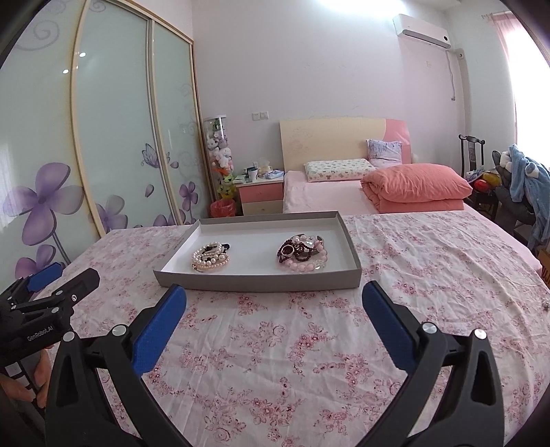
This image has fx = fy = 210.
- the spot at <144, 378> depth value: 0.16 meters
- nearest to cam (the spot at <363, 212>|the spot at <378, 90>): the spot at <363, 212>
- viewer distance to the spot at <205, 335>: 0.23 meters
